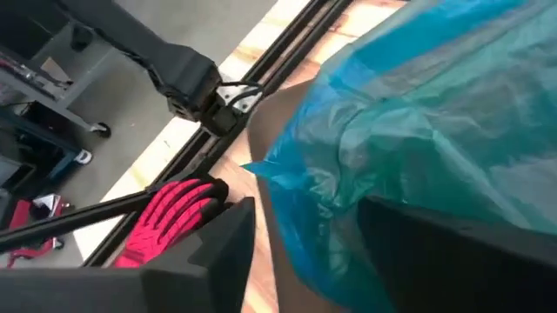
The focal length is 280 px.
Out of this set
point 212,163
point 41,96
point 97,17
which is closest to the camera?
point 97,17

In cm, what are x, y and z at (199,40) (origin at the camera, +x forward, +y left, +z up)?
(221.1, 62.8, 92.9)

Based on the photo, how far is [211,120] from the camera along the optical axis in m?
0.46

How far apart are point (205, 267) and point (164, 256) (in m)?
0.01

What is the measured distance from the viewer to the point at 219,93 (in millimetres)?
501

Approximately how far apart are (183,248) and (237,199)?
38.0cm

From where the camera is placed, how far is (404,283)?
0.233 feet

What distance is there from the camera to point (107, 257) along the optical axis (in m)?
0.49

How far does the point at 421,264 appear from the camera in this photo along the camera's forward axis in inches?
2.50

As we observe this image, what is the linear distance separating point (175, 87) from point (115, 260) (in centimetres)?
29.4

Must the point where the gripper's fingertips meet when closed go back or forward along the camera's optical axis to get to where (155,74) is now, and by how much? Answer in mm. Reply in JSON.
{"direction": "forward", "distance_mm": 268}

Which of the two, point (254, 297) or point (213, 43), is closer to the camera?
point (254, 297)

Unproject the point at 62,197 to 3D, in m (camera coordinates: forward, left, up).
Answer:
(1.893, 1.474, -0.270)

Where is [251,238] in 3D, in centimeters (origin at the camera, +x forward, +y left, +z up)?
(9.9, 1.0, -2.8)

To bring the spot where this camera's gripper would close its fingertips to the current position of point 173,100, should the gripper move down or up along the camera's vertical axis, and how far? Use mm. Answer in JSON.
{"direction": "up", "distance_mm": 101}

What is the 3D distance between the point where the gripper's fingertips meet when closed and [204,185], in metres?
0.33

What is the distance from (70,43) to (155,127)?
3.913ft

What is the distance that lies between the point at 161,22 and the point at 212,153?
271.7 cm

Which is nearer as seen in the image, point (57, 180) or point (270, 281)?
point (270, 281)

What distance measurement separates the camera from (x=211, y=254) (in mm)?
66

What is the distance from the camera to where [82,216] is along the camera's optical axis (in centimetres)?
38.4

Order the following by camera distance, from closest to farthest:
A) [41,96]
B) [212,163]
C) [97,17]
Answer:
[97,17], [212,163], [41,96]

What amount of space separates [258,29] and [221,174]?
1.184 ft

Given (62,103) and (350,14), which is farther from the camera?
(62,103)

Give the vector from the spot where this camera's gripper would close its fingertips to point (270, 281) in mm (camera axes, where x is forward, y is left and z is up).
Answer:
(252, 22, -140)

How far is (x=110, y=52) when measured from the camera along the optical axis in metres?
1.99

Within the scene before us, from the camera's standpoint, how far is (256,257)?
384 millimetres
